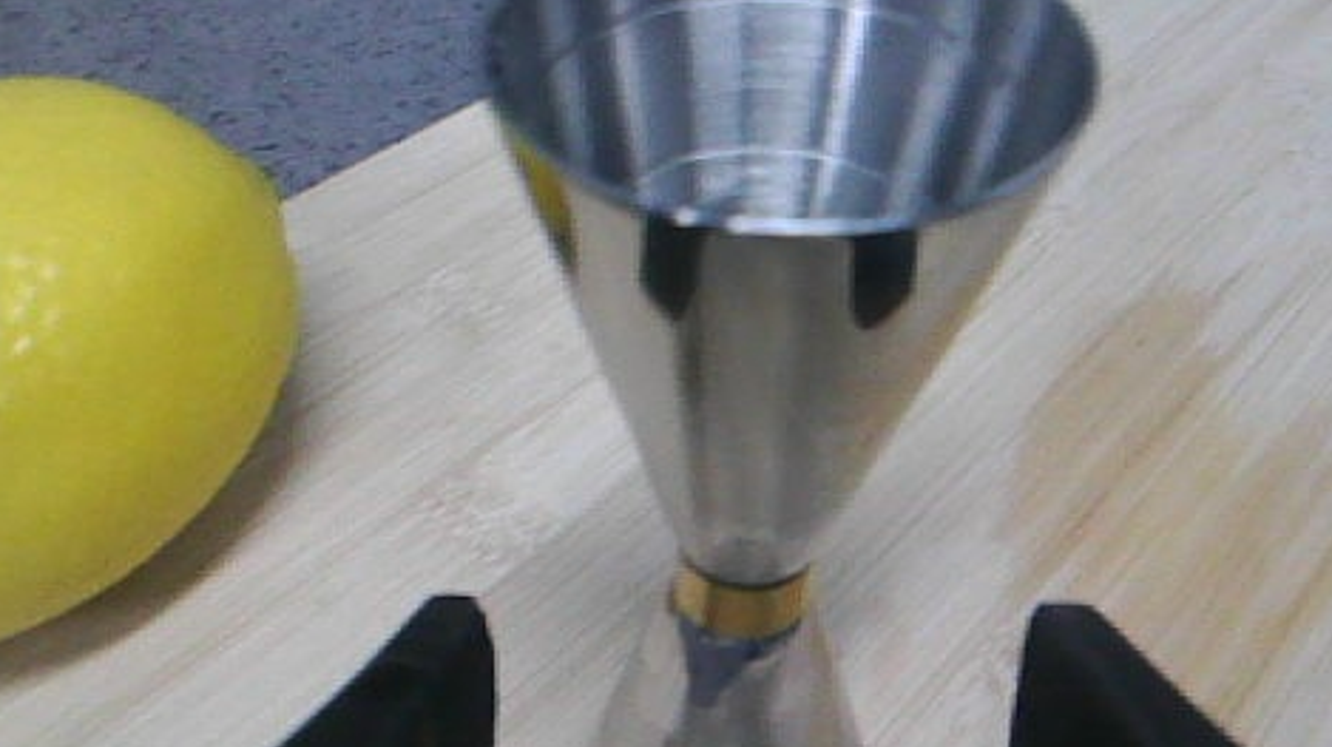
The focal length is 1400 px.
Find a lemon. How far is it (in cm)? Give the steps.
Position in the image: (78, 285)
Opposite edges: (75, 80), (75, 603)
Apparent size = 603 − 80 = 523 px
True size ≈ 7.0 cm
Depth = focal length × true size ÷ apparent size = 1400 × 7.0 ÷ 523 = 18.7 cm
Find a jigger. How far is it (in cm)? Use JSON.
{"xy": [785, 112], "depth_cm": 12.2}
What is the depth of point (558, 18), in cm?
11.0
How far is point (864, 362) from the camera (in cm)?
10.4
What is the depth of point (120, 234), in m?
0.178
